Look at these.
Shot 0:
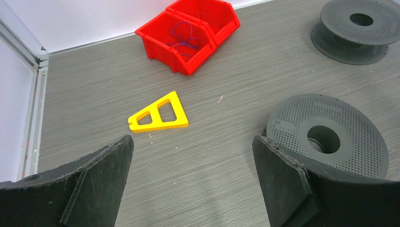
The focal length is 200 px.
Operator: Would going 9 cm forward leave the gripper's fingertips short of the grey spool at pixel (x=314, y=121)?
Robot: yes
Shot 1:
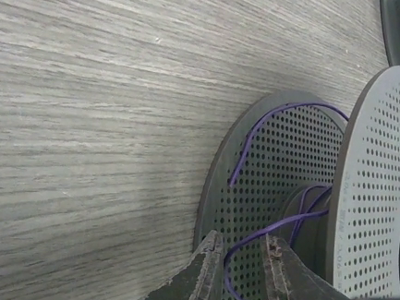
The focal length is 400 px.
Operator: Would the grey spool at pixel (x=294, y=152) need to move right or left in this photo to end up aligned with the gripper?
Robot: left
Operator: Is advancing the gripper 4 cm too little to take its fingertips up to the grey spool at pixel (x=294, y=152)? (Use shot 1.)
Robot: yes
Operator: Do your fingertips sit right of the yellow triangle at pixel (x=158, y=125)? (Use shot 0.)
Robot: yes
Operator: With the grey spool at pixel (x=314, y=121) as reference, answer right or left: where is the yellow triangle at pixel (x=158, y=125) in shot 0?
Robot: left
